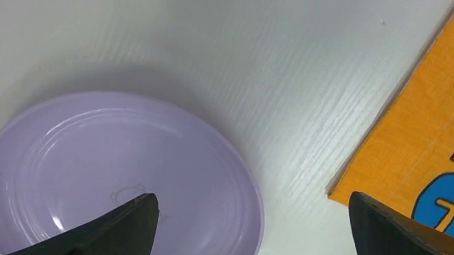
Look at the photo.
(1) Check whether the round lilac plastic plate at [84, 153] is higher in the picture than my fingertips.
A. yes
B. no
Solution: A
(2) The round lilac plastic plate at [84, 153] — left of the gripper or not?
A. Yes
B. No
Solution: A
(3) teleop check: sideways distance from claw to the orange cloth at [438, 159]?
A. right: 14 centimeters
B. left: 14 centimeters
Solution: A
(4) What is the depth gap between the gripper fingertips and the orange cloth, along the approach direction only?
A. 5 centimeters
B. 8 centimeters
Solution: B
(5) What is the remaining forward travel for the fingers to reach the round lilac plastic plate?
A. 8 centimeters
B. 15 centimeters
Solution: A
